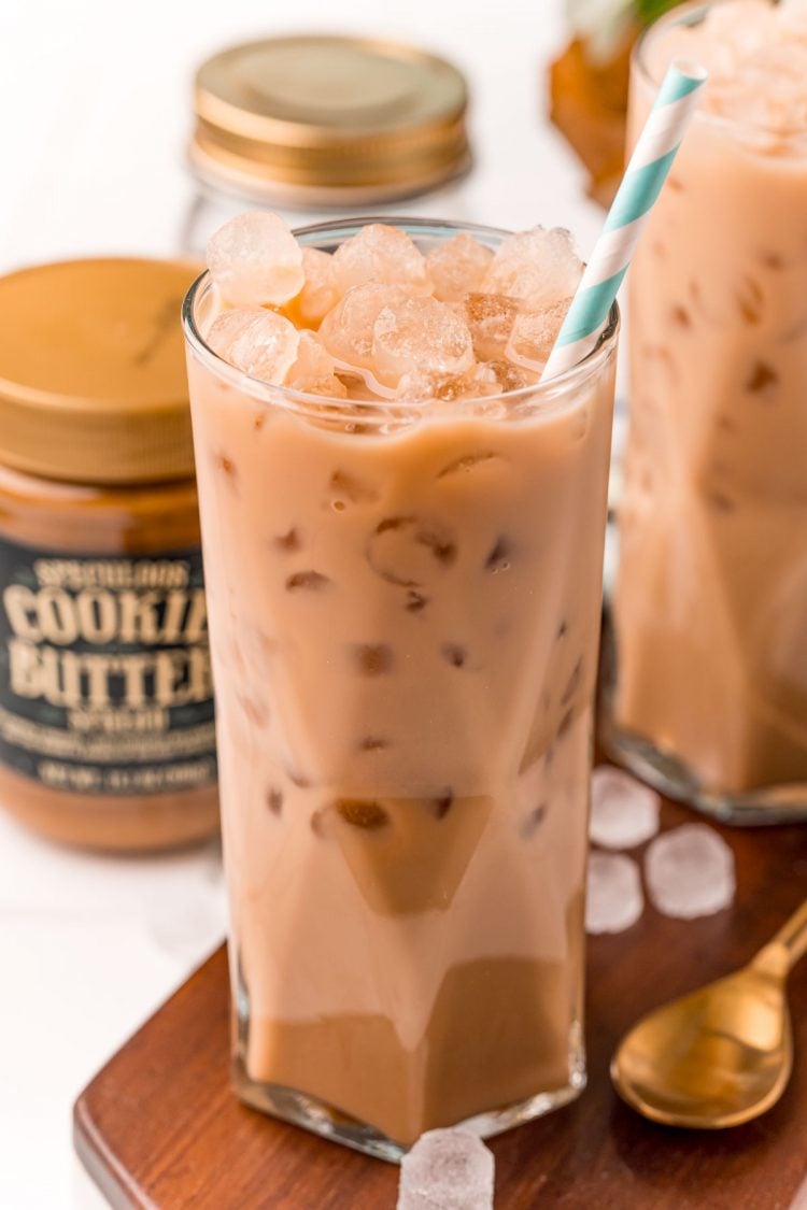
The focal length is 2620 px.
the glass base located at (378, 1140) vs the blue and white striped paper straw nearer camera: blue and white striped paper straw
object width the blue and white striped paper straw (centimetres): 0.6
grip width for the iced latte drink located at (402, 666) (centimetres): 6.9
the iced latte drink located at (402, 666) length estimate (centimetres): 16.5
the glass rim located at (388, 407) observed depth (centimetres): 44.0
